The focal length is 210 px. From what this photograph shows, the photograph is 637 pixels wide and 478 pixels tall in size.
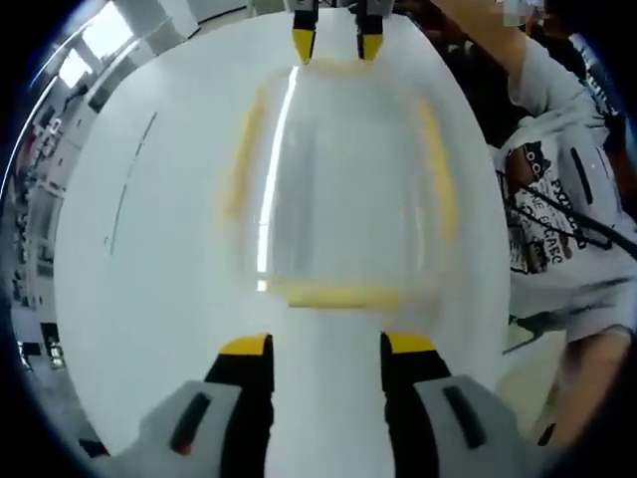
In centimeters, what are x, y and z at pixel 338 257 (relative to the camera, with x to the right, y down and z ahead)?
(1.3, 1.7, 18.0)

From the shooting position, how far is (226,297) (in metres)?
0.18

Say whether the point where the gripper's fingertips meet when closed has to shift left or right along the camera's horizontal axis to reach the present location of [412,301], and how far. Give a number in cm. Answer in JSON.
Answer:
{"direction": "right", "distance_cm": 8.1}

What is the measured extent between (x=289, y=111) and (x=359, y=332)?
0.25m

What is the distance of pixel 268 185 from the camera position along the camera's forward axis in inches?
7.77

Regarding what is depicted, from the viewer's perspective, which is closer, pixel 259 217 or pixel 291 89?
pixel 259 217

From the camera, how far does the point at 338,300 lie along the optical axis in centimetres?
17.3

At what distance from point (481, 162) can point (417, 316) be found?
197 millimetres

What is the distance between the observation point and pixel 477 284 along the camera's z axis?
0.545 feet

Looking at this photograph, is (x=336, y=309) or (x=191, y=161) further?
(x=191, y=161)

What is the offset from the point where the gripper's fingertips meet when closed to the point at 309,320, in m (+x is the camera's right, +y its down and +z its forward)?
(-0.010, 0.021, 0.047)

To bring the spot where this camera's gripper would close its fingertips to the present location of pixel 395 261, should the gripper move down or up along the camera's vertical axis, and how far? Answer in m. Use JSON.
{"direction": "up", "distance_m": 0.030}

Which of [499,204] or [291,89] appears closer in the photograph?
[499,204]

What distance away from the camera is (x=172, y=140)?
0.23 metres

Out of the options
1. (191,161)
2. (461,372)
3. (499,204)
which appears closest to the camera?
(461,372)

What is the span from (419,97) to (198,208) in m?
0.31

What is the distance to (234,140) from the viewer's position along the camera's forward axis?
0.21 meters

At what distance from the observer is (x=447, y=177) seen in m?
0.19

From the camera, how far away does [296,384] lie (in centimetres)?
15.9

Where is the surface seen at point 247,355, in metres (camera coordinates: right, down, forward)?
(-0.035, 0.054, 0.081)

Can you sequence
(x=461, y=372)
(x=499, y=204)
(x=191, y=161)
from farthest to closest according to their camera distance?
(x=191, y=161), (x=499, y=204), (x=461, y=372)

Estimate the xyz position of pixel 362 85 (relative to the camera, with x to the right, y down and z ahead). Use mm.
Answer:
(52, -202, 221)

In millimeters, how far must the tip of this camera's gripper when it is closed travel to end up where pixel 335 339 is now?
58

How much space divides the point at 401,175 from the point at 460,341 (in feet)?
0.58

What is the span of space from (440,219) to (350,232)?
3.56 inches

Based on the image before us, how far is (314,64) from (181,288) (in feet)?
1.14

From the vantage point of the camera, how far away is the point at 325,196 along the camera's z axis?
19.1cm
